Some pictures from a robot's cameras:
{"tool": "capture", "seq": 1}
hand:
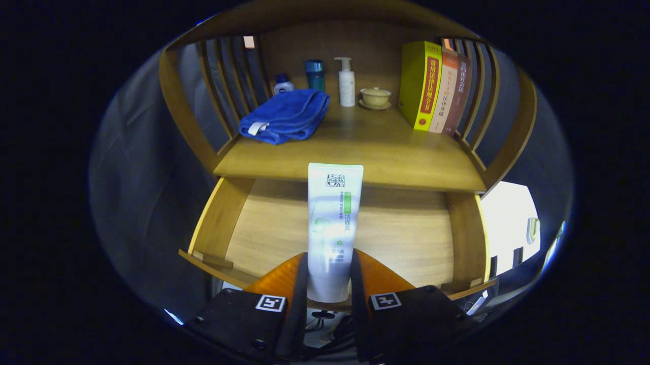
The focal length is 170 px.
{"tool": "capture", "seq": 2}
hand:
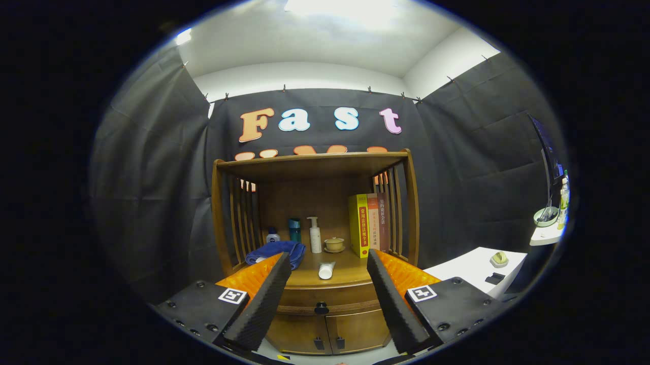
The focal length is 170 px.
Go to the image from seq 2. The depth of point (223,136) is 112.3 centimeters.
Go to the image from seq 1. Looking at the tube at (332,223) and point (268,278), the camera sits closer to point (268,278).
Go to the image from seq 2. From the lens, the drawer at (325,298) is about 40.6 centimeters away.
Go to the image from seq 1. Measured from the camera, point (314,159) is 27.5 centimeters away.
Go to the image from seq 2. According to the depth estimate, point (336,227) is 77.5 centimeters from the camera.
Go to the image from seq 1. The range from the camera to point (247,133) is 31.5 centimeters.
